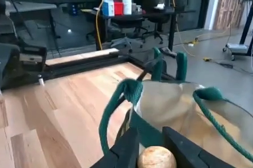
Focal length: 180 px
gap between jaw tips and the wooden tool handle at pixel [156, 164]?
3.6 cm
